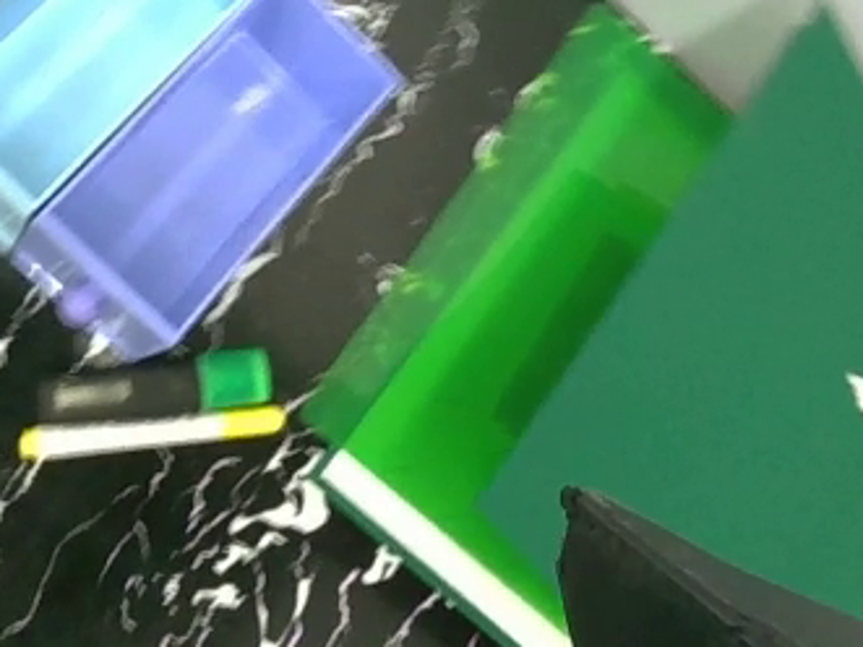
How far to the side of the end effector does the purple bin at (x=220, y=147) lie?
2.7 cm left

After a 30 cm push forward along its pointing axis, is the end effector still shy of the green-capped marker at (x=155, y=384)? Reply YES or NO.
NO

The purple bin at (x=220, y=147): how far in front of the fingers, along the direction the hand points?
33.2 cm

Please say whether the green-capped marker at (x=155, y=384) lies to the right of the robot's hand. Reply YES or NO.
NO

